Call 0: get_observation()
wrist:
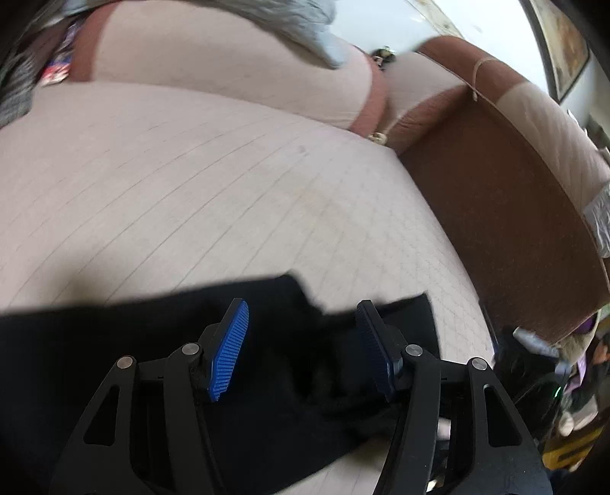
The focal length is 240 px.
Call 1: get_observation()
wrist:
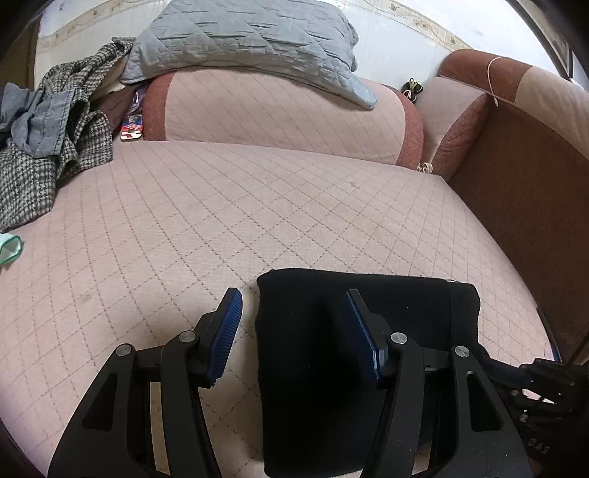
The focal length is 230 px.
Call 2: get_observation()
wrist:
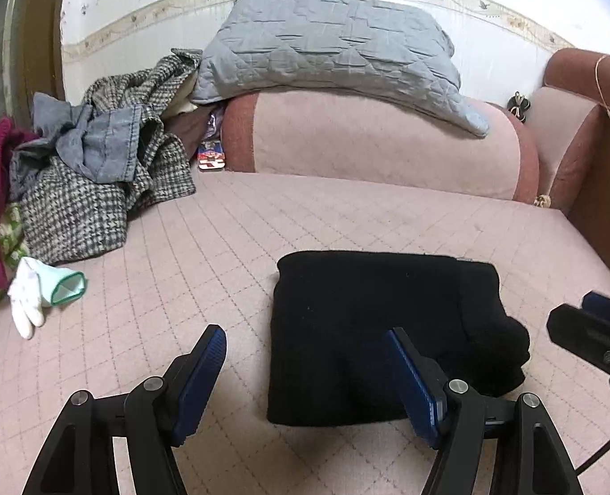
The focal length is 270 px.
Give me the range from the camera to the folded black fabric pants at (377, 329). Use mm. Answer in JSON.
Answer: {"estimate_mm": 180}
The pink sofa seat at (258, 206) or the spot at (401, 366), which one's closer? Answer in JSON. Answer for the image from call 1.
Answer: {"estimate": "spot at (401, 366)"}
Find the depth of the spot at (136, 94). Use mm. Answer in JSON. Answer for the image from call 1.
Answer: {"estimate_mm": 403}
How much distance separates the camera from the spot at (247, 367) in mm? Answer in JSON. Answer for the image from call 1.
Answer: {"estimate_mm": 151}
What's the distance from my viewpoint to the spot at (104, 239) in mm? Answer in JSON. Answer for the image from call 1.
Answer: {"estimate_mm": 205}
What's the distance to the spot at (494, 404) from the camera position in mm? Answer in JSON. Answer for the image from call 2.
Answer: {"estimate_mm": 60}
